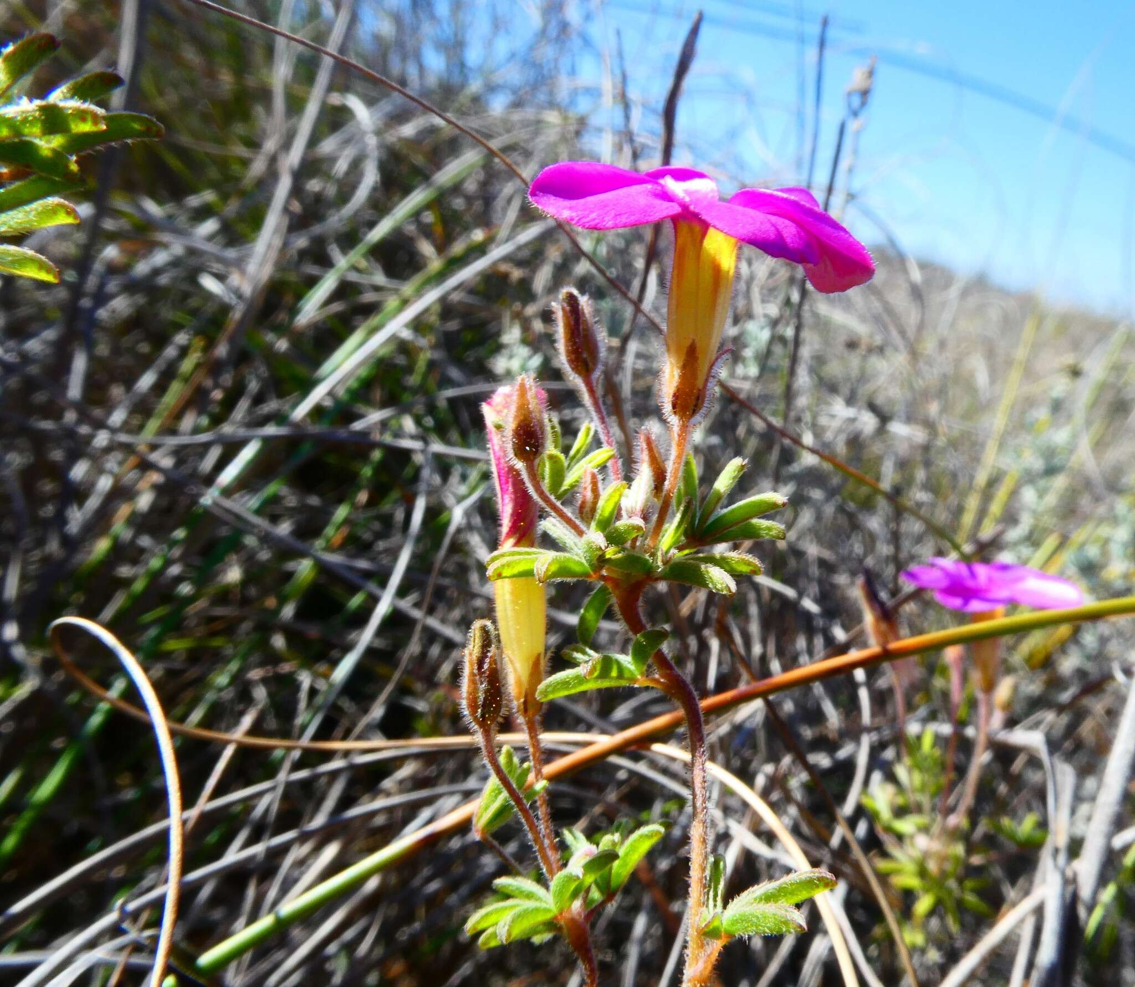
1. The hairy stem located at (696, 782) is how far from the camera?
4.1 in
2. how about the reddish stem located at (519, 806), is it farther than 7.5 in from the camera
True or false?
false
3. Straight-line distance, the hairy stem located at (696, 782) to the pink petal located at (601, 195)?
2.2 in
